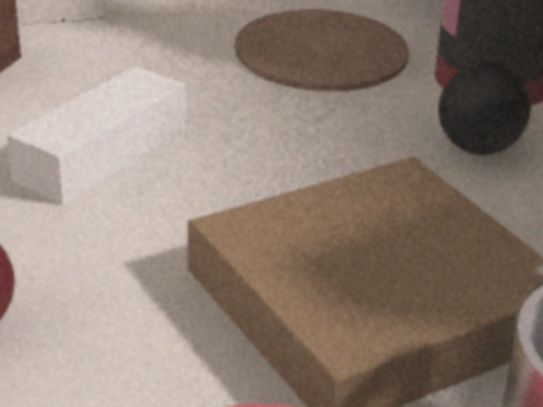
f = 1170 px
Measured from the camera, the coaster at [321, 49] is 64.6 cm away.
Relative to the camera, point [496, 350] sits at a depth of 42.5 cm.
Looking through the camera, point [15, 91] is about 60.1 cm away.
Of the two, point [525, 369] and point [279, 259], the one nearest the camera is point [525, 369].
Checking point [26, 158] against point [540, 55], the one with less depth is point [26, 158].
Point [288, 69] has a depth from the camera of 62.5 cm.
